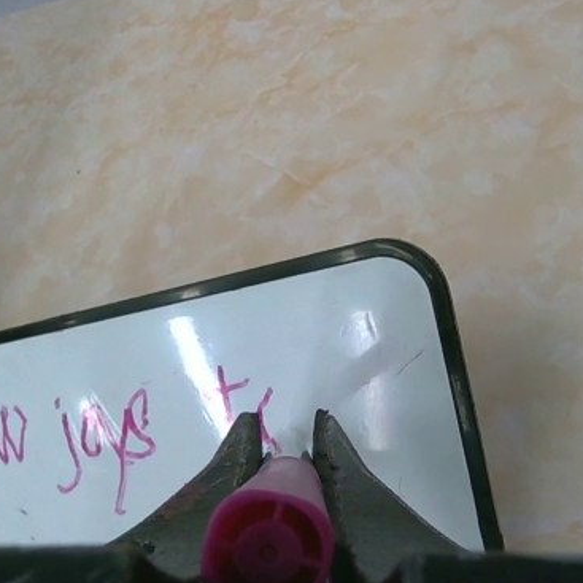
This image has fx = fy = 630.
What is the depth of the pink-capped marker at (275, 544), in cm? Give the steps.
Real size ≈ 1.5 cm
Opposite edges: (203, 546), (333, 543)
Size in the image = √((333 − 203)² + (546 − 543)²) = 130 px
Distance = focal length × real size / size in the image = 630 × 1.5 / 130 = 7.3 cm
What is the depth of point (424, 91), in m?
0.392
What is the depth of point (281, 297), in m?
0.205
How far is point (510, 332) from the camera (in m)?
0.313
